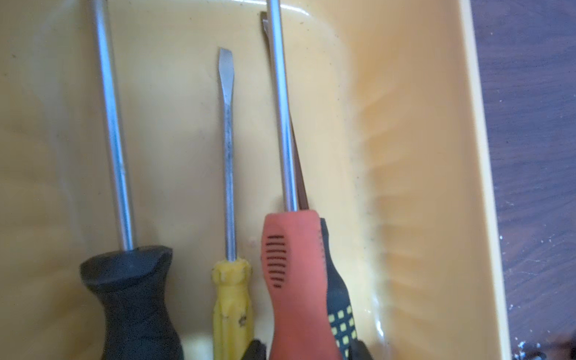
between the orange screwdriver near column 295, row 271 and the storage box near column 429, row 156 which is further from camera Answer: The storage box.
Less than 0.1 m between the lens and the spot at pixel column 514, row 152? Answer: No.
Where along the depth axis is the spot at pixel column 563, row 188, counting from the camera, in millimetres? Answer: About 219 mm from the camera.
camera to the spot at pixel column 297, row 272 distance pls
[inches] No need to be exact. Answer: Looks like 3 in.
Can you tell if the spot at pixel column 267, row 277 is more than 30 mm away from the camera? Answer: Yes.
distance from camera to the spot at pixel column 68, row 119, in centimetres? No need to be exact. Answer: The depth is 11 cm.
